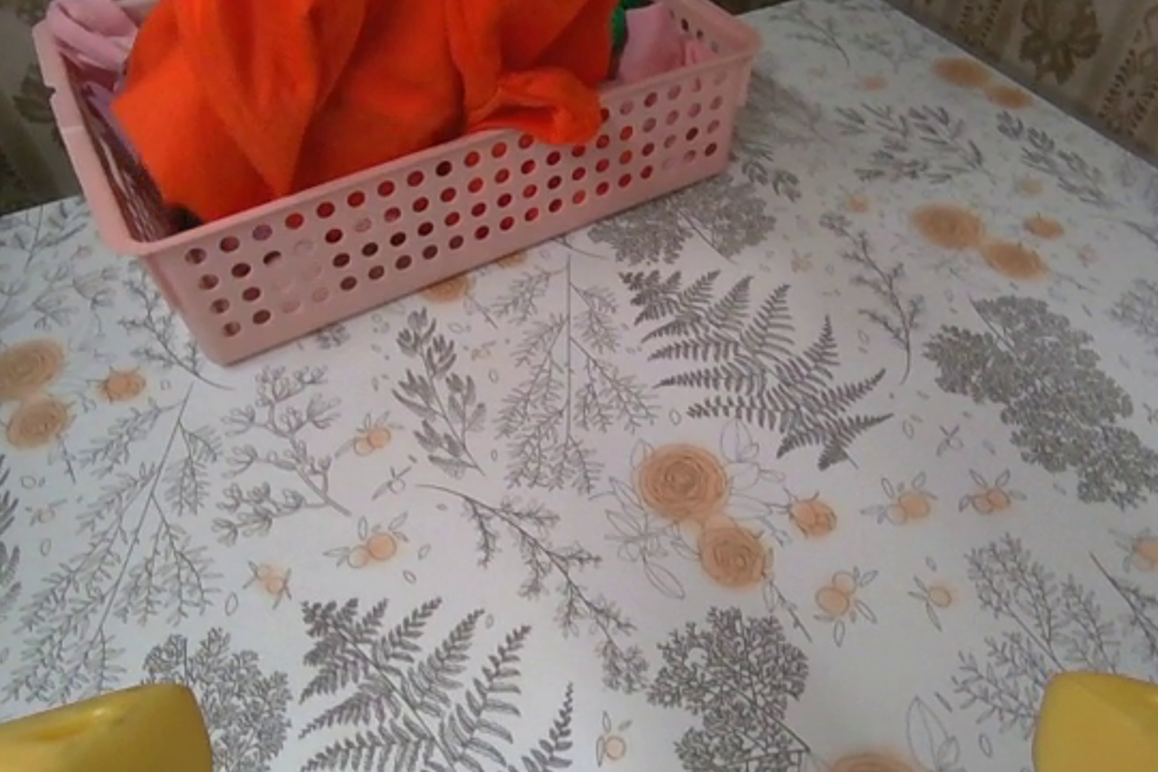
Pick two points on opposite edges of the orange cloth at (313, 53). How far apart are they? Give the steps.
True span ≈ 20.4 cm
Endpoints: (134, 53), (610, 53)
Span in pixels = 610 - 134 = 476 px
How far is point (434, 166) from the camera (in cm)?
39.0
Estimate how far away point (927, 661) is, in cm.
31.2
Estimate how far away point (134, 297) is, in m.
0.445
